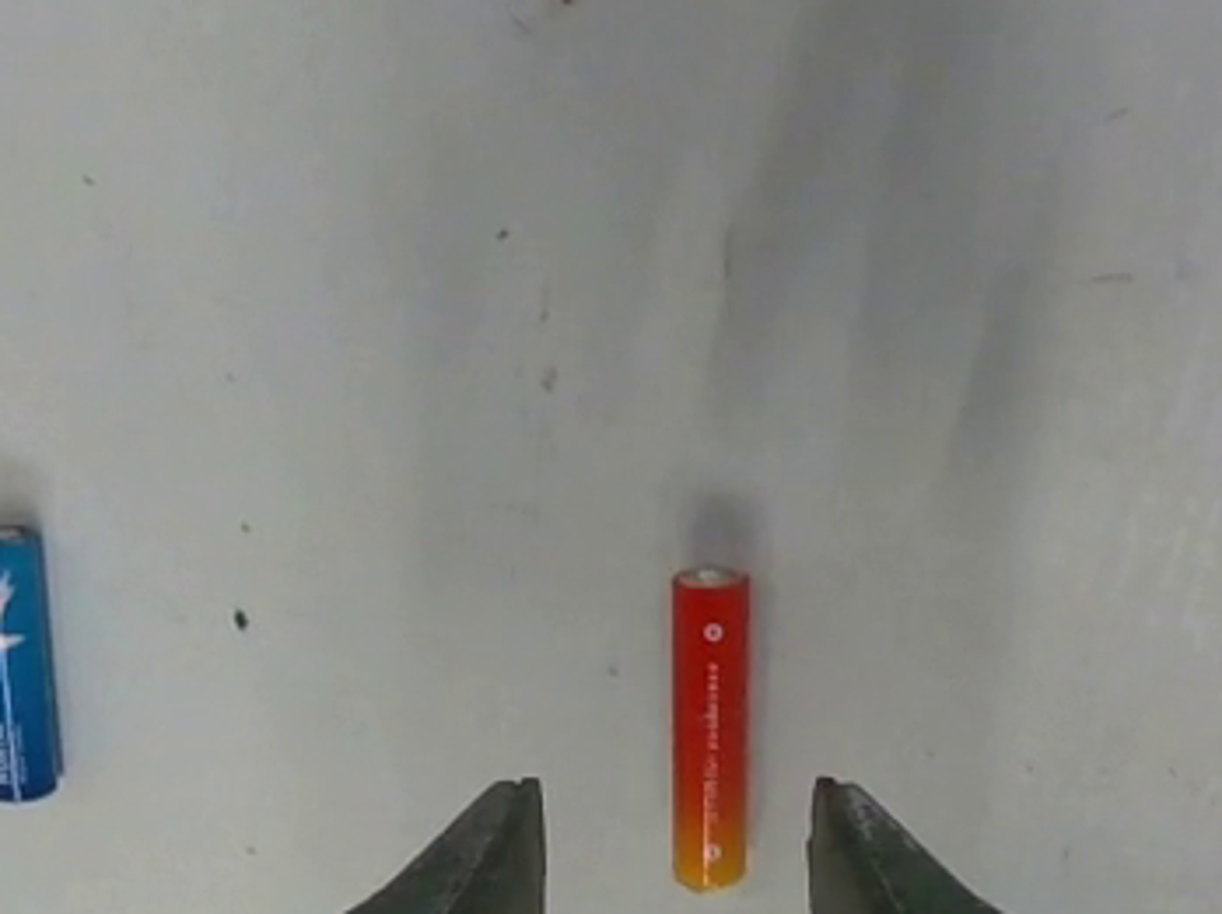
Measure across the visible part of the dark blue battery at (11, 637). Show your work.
Physical size ~ 4.4 cm
Edges: (1, 525), (26, 801)
Size in the image = sqrt((26 - 1)**2 + (801 - 525)**2) = 277 px
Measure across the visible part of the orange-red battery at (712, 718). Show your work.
Physical size ~ 4.4 cm
Edges: (712, 569), (712, 887)
Size in the image = 887 - 569 = 318 px
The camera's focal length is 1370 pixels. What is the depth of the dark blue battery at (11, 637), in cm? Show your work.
Depth = focal length * physical size / size in the image = 1370 * 4.4 / 277 = 21.8 cm
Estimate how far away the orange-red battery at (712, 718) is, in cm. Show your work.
Depth = focal length * physical size / size in the image = 1370 * 4.4 / 318 = 19.0 cm
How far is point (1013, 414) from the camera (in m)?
0.17
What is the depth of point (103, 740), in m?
0.22
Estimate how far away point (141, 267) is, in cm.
19.1
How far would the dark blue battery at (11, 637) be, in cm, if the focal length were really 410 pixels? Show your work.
Depth = focal length * physical size / size in the image = 410 * 4.4 / 277 = 6.5 cm
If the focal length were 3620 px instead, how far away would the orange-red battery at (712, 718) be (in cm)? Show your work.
Depth = focal length * physical size / size in the image = 3620 * 4.4 / 318 = 50.1 cm
